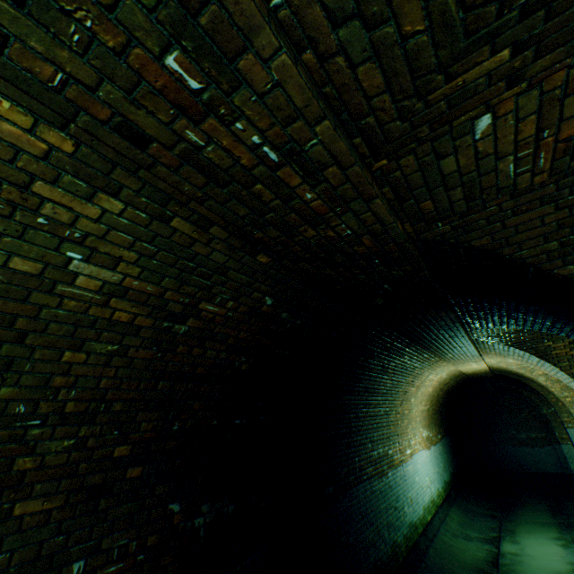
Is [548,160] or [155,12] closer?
[155,12]

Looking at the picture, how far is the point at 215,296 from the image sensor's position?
2.43 m

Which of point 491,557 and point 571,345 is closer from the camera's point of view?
point 571,345

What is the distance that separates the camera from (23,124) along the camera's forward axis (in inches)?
46.8

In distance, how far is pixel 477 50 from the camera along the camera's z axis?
103cm

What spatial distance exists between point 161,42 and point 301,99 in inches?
19.9

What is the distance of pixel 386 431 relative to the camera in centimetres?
744

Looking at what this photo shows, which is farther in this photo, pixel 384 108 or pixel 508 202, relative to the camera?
pixel 508 202

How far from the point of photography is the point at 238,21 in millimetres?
896

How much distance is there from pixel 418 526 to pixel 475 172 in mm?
9334

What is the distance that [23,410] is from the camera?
1862mm

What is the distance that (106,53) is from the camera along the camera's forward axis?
0.94 meters

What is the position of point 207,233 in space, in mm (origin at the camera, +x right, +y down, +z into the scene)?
(-538, -362, 1946)

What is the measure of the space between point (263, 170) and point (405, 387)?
330 inches

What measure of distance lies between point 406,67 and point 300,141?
48cm

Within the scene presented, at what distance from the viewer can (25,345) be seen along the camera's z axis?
1.77 meters

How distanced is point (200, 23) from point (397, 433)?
9468mm

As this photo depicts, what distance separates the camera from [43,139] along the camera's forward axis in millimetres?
1251

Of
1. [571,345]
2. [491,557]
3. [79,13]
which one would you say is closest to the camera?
[79,13]

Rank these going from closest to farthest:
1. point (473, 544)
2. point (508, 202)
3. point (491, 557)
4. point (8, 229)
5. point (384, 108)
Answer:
point (384, 108) < point (8, 229) < point (508, 202) < point (491, 557) < point (473, 544)

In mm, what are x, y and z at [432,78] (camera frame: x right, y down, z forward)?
(562, -804, 1106)

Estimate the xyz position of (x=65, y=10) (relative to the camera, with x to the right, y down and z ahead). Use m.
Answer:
(-0.64, -0.81, 0.84)

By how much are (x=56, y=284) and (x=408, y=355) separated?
6.47 m
